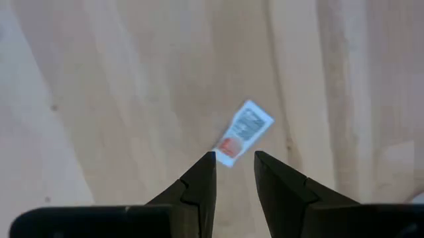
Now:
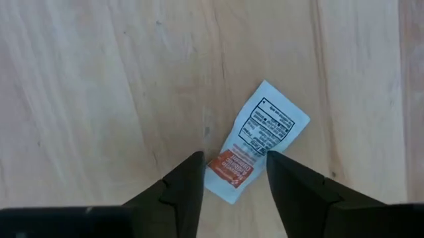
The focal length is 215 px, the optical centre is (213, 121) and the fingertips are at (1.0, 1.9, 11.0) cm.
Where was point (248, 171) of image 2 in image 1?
[239, 149]
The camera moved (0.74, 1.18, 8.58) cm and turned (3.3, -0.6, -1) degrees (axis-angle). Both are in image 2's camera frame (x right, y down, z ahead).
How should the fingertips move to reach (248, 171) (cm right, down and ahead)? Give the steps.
Same point in image 1: (239, 149)
Lens distortion: small
Without the rotation = (239, 149) rotated by (-3.3, 0.6, 1) degrees = (241, 162)
Parallax in y = 162 - 171 = -9 px, too small to triangulate
Depth ≈ 10.8 cm
Right of the camera = (x - centre x) · depth / focal length = (248 - 213) · 10.8 / 215 = 1.8 cm
Down from the camera = (y - centre y) · depth / focal length = (171 - 121) · 10.8 / 215 = 2.5 cm
Offset = (right, down, depth) - fingertips = (1.8, 2.5, 10.8) - (1.0, 1.9, 11.0) = (0.8, 0.6, -0.2) cm
Would the fingertips close on that exact spot? yes
